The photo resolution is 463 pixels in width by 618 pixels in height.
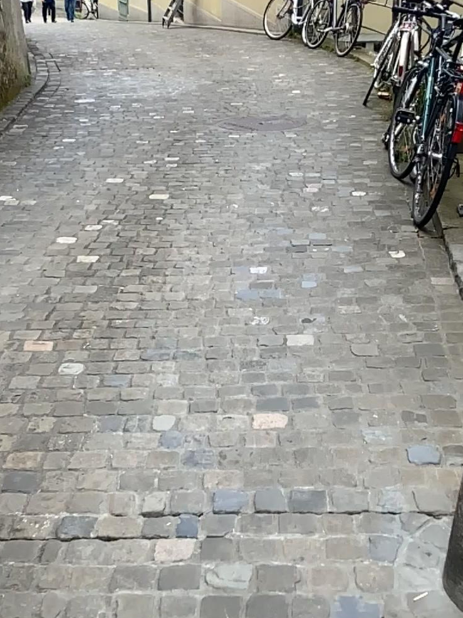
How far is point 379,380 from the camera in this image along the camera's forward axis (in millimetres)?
3220

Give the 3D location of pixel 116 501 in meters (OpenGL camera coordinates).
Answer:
(-0.29, -0.49, -2.61)

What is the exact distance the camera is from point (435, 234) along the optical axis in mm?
4625

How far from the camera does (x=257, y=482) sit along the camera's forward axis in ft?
8.75

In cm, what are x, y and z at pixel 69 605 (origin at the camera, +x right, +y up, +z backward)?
(-35, -64, -223)

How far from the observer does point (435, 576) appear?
7.47ft

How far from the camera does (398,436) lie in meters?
2.87

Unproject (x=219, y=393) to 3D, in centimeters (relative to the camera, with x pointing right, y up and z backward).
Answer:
(-4, -27, -317)

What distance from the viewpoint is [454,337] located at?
3.52m

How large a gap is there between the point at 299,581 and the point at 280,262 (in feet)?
7.36

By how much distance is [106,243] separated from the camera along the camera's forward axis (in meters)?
4.70

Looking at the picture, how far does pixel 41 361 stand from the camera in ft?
11.3

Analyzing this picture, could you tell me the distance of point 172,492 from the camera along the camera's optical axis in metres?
2.64
